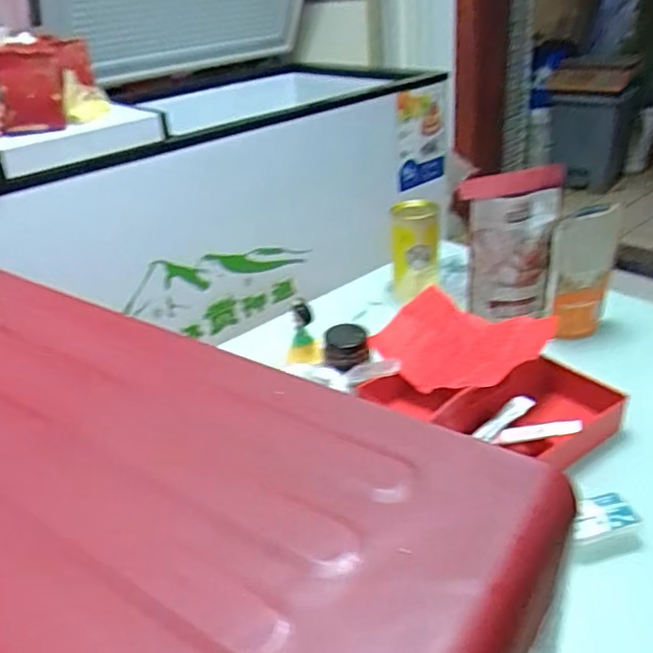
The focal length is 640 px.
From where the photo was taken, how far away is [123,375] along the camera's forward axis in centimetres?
41.8

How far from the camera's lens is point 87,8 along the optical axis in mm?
1860

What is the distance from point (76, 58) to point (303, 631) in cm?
137.1

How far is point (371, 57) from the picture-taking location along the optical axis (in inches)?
107.15

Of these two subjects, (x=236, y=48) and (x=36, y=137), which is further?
(x=236, y=48)

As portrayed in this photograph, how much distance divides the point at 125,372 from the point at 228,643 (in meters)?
0.217

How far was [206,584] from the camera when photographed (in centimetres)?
27.3

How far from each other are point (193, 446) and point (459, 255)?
40.83 inches

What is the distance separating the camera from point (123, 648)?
250 millimetres

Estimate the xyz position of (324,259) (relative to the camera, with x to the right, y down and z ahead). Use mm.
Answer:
(-7, -191, 1842)

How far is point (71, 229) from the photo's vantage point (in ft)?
5.309

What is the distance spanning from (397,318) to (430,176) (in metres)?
1.258

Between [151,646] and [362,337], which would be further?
[362,337]

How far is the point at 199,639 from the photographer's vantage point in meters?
0.251

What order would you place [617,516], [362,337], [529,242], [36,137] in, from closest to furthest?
1. [617,516]
2. [362,337]
3. [529,242]
4. [36,137]

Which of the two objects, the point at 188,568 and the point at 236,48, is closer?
the point at 188,568

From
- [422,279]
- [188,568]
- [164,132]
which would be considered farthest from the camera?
[164,132]

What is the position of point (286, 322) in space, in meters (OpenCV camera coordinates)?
(-0.063, -0.007, 1.005)

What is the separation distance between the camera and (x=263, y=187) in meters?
1.793

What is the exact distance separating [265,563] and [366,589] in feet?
0.152

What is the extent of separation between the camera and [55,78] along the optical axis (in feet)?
4.261

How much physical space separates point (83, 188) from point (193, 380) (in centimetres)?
124.7

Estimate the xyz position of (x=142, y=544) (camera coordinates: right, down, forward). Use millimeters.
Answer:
(-84, 100, 293)
